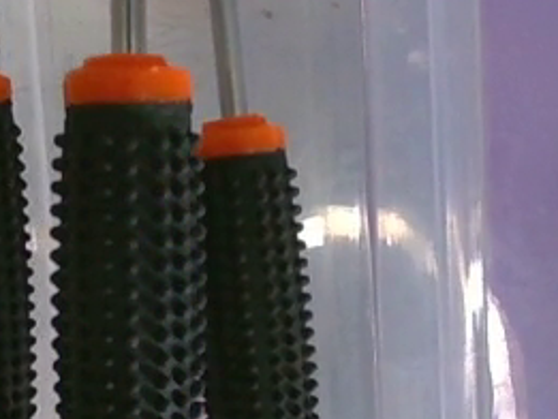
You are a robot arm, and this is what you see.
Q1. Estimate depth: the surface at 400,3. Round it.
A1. 0.22 m.

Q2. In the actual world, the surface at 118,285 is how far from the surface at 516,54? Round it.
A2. 0.17 m.

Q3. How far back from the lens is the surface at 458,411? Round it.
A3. 0.23 m.

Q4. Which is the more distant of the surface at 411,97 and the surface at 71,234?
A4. The surface at 411,97.

